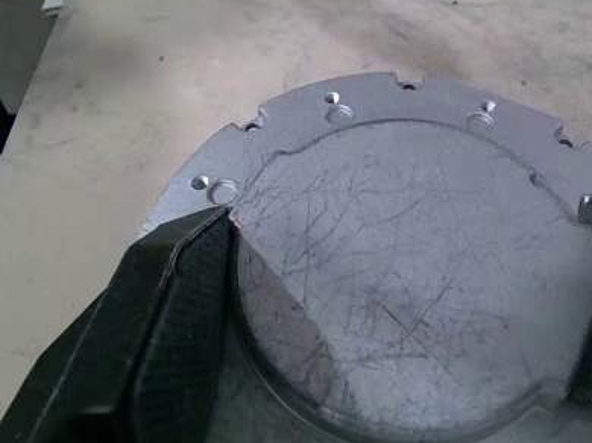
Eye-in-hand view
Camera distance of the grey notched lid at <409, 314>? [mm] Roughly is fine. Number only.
89

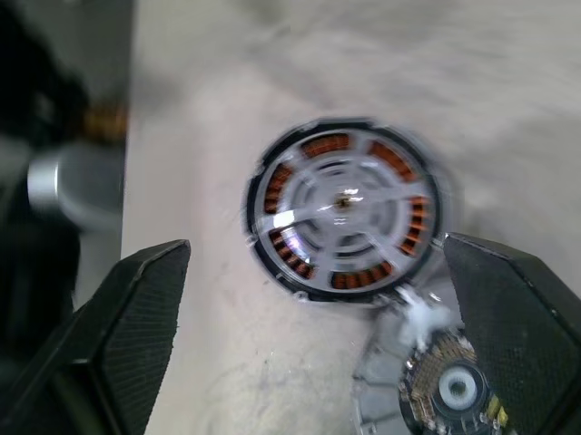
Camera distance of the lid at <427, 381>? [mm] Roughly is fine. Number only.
134

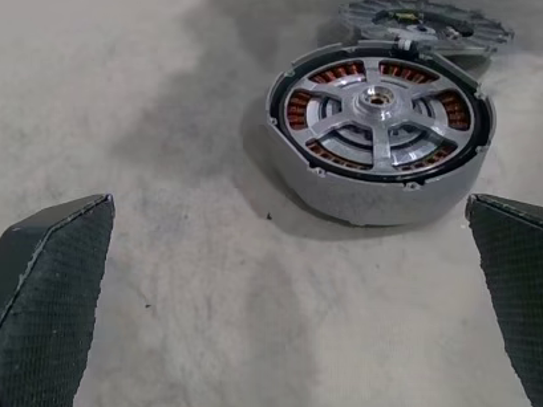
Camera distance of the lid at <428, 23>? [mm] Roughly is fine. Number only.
264

